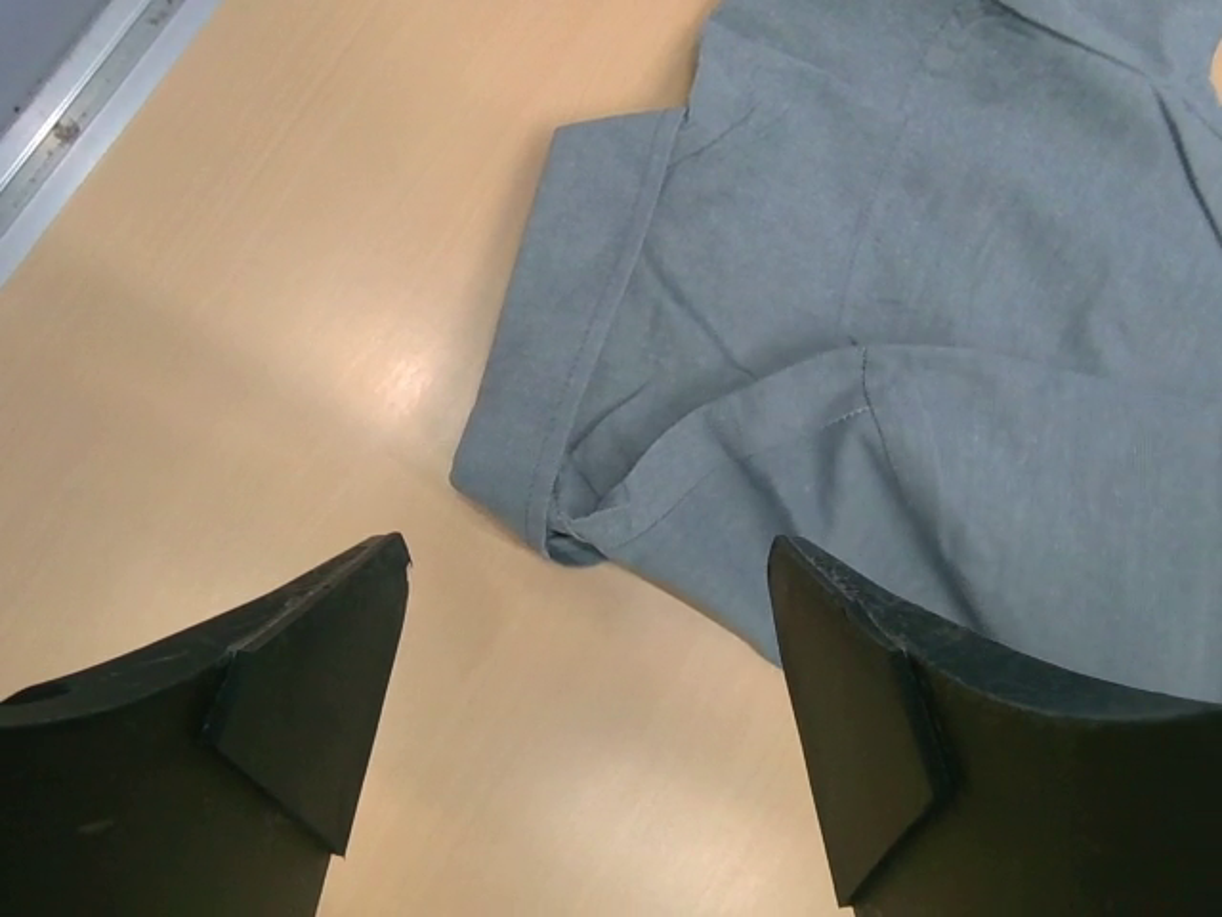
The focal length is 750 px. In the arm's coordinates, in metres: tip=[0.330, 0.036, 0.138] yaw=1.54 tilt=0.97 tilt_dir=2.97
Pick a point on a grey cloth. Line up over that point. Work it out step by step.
Grey cloth: at (881, 304)
Where the gripper would land: (539, 538)
Error right in the image ≈ 0.141 m
Error up in the image ≈ 0.092 m
Image right, in the arm's axes = (cos(yaw), sin(yaw)) = (cos(1.54), sin(1.54)) = (0.031, 1.000)
Image up, in the arm's axes = (-sin(yaw), cos(yaw)) = (-1.000, 0.031)
Move = error right × image right + error up × image up = 0.141 × (0.031, 1.000) + 0.092 × (-1.000, 0.031) = (-0.088, 0.144) m
Target = tip + move = (0.330, 0.036) + (-0.088, 0.144) = (0.242, 0.180) m
Length of the move = √((-0.088)² + 0.144²) = 0.169 m
Lined up before moving (within 0.02 m)? 0.169 ≥ 0.02, so no
